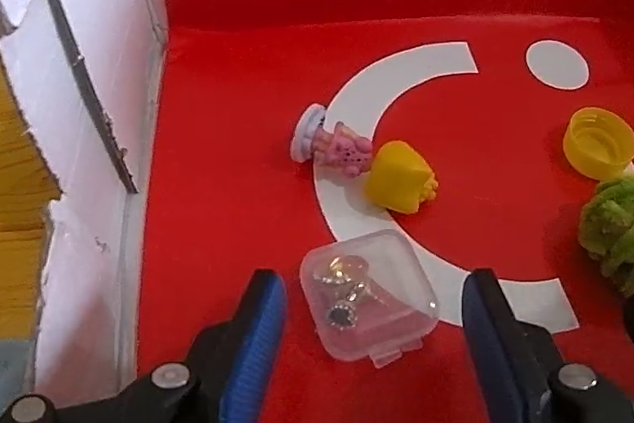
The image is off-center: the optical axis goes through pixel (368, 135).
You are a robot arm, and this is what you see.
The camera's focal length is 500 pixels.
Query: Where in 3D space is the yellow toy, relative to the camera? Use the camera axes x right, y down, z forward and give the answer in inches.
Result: (0.3, 0.3, 6.2)
